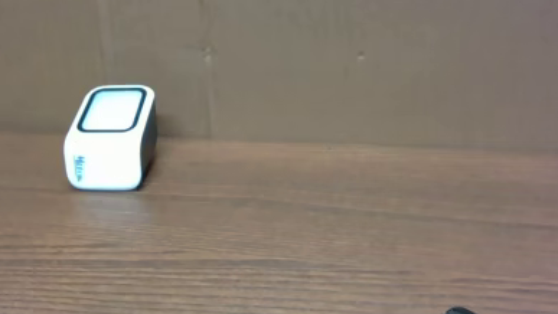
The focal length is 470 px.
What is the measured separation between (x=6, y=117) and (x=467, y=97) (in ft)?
2.147

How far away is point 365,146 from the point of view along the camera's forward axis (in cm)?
63.7

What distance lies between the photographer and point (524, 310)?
1.209 ft

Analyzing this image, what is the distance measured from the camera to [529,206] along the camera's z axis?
19.75 inches

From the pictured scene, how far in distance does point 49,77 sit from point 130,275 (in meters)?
0.396

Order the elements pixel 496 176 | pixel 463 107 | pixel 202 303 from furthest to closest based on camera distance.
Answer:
pixel 463 107 → pixel 496 176 → pixel 202 303

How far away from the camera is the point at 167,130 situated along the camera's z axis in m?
0.658

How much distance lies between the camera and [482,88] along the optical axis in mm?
590

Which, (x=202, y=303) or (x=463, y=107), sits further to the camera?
(x=463, y=107)

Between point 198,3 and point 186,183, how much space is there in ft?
0.746

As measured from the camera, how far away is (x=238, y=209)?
19.18 inches

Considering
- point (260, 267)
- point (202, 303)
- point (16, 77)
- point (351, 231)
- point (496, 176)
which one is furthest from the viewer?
point (16, 77)

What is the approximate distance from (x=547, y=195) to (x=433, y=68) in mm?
183

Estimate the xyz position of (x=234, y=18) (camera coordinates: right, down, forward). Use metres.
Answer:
(-0.057, -0.173, 0.581)

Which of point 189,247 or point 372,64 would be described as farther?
point 372,64

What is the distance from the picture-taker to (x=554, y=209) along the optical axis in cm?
49.7

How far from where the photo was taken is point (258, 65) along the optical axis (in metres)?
0.604

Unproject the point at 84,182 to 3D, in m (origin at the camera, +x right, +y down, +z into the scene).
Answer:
(-0.222, 0.029, 0.508)

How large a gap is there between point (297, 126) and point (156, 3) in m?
0.243

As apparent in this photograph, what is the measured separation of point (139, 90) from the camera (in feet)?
1.844

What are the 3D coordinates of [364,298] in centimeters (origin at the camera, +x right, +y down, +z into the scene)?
(6.4, 10.9, 37.2)

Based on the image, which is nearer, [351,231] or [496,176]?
[351,231]

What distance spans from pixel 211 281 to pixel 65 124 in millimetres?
422
